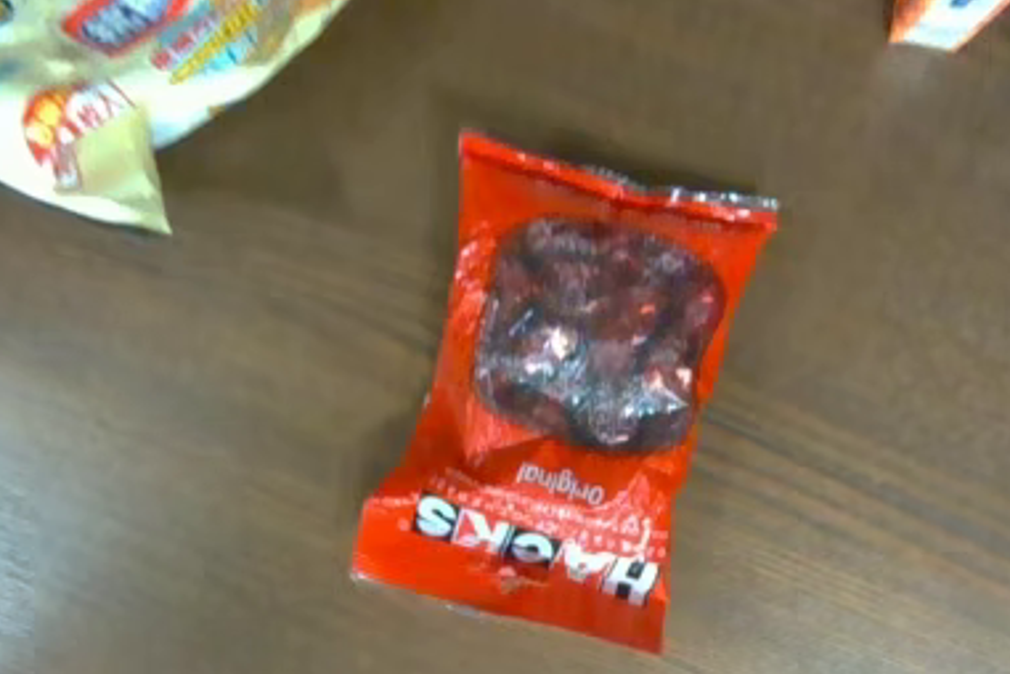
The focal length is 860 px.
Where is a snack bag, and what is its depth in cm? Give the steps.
Pixel: (518, 524)
Endpoints: (504, 613), (619, 179)
Size in pixels = sqrt((619 - 504)^2 + (613 - 179)^2) = 449 px
True size: about 15.7 cm
Distance from the camera = focal length * true size / size in pixels = 860 * 15.7 / 449 = 30.1 cm
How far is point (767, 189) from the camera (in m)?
0.314
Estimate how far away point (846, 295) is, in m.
0.314
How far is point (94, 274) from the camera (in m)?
0.332
